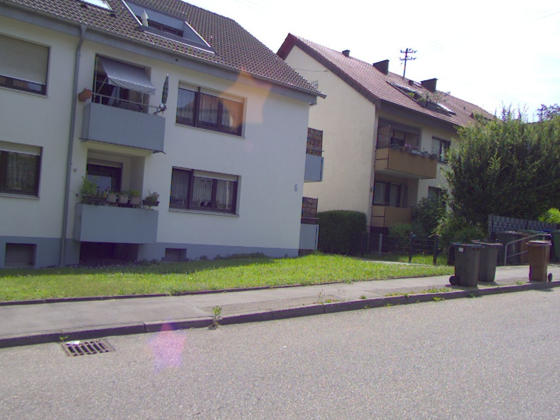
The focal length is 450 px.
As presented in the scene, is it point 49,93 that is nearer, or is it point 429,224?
point 49,93

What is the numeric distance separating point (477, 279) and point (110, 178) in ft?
35.4

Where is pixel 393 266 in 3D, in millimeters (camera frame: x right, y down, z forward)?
(2652, 1284, 11081)

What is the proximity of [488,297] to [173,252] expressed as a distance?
9184 millimetres

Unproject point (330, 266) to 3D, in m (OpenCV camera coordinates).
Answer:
(1.08, 1.20, 10.16)

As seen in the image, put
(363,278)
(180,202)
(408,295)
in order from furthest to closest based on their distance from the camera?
(180,202) → (363,278) → (408,295)

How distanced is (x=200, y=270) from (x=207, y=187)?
20.1 ft

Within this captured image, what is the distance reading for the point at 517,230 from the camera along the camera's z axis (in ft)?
55.4

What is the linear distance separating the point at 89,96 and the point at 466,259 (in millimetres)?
9971

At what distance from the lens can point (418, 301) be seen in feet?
26.0

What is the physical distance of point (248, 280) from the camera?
8.30 m

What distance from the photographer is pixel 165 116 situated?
45.2ft

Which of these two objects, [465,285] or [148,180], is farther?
[148,180]

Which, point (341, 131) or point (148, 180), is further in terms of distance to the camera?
point (341, 131)

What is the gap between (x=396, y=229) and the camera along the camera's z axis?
21.0 meters

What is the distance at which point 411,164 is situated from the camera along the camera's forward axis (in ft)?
76.4

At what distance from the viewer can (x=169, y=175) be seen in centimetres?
1439

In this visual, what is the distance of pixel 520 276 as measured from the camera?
36.9ft

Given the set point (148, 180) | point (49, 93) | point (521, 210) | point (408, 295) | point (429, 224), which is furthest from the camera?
point (429, 224)

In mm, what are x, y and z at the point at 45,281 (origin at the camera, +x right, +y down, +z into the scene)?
(-3655, 1075, 6643)

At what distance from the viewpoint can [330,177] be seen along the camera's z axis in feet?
80.2

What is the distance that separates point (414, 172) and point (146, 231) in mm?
16518

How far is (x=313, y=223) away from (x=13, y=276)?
13.0 meters
